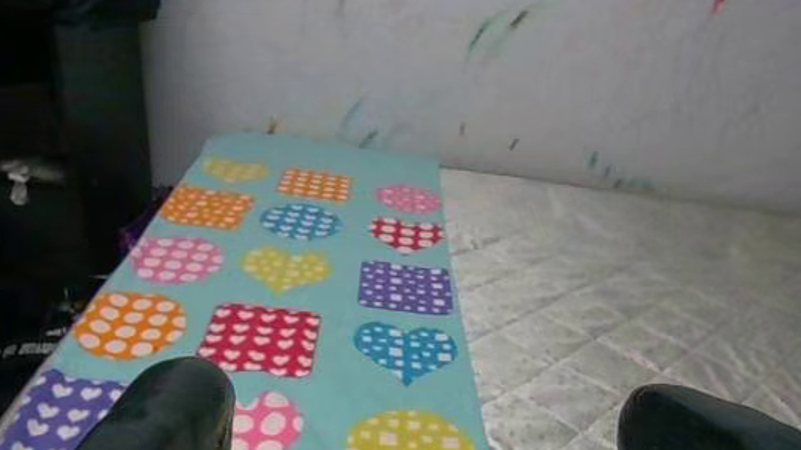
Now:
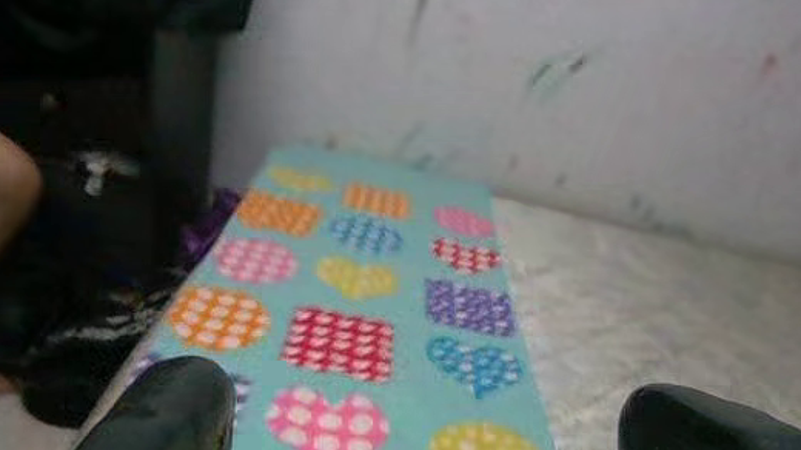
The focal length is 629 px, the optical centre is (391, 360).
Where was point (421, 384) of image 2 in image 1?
[344, 375]
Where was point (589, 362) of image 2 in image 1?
[531, 335]
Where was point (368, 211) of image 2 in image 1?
[305, 197]
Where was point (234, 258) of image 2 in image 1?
[155, 259]
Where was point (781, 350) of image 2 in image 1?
[744, 302]
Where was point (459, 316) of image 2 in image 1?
[393, 299]
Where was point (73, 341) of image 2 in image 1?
[14, 358]
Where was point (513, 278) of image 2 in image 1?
[457, 252]
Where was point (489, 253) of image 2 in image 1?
[432, 228]
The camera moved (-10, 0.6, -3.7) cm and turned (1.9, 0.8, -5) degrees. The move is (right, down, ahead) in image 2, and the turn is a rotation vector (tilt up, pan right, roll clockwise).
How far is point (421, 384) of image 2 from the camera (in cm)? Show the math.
Same point in image 1: (344, 375)
Lens distortion: small
With the camera's turn undone = (344, 375) rotated by (-1.9, -0.8, 5) degrees = (333, 391)
Parallax in x = 333 - 421 = -88 px
Pixels from centre = 333 - 391 = -58 px
Depth = (focal length × move right - pixels from centre × move ahead) / parallax = (629 × (-10) - (-58) × (-3.7)) / (-88) = (-6290 - 214.6) / (-88) = -6504.6 / (-88) = 73.9 cm
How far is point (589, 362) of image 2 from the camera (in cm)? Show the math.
Same point in image 1: (531, 335)
Lens distortion: small
With the camera's turn undone = (531, 335) rotated by (-1.9, -0.8, 5) degrees = (522, 368)
Parallax in x = 522 - 589 = -67 px
Pixels from centre = 522 - 391 = 131 px
Depth = (focal length × move right - pixels from centre × move ahead) / parallax = (629 × (-10) - 131 × (-3.7)) / (-67) = (-6290 - (-484.7)) / (-67) = -5805.3 / (-67) = 86.6 cm
